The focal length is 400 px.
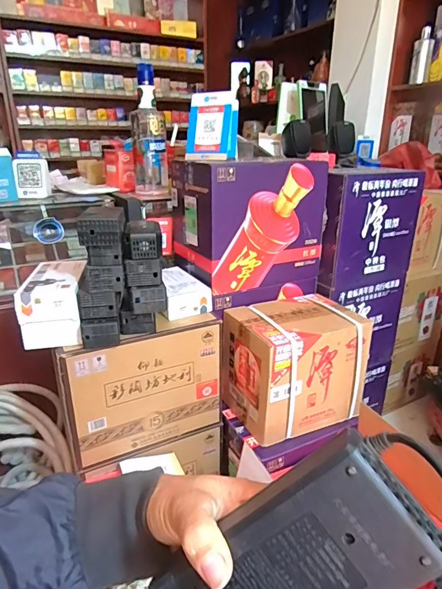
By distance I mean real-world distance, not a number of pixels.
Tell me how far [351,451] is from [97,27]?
2.545m

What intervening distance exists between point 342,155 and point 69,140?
1603mm

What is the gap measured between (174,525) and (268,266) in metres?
0.871

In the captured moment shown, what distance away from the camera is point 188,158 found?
3.407ft

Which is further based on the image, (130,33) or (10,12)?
(130,33)

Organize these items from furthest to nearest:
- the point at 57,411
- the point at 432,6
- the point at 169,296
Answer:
the point at 432,6 → the point at 57,411 → the point at 169,296

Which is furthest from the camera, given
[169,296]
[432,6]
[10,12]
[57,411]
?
[10,12]

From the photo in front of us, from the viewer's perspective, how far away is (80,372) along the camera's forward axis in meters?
0.852

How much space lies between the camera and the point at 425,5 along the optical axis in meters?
1.560

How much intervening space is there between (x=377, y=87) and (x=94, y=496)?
6.117ft

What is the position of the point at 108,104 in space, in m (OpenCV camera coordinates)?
(-0.631, -1.071, 2.225)

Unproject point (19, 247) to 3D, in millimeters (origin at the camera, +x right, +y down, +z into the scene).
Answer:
(-646, -150, 1264)

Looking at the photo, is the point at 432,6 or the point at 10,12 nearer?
the point at 432,6

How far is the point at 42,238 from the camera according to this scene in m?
1.093

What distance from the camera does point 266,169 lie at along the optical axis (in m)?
0.991

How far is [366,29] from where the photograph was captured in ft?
5.428

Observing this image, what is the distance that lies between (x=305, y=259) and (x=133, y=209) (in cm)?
51.5

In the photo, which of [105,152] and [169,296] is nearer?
[169,296]

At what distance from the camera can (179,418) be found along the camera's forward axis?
1.020 meters

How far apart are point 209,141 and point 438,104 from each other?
1101 mm

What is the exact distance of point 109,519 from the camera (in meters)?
0.310

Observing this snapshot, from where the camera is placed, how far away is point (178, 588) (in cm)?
25.8

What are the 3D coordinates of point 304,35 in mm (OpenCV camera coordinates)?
(471, -1461, 2226)
